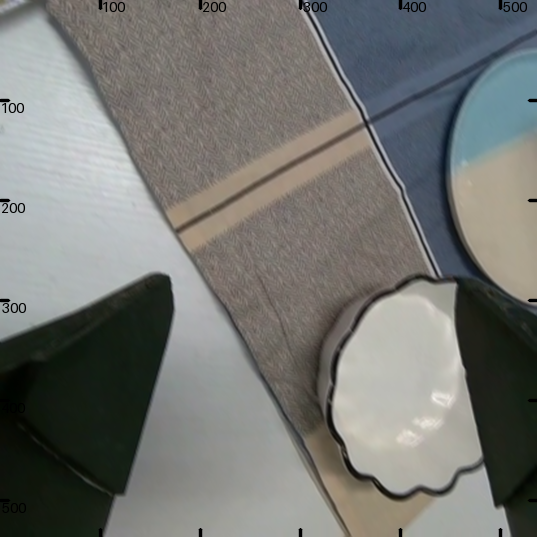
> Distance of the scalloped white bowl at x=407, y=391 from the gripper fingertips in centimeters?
about 23.7 cm
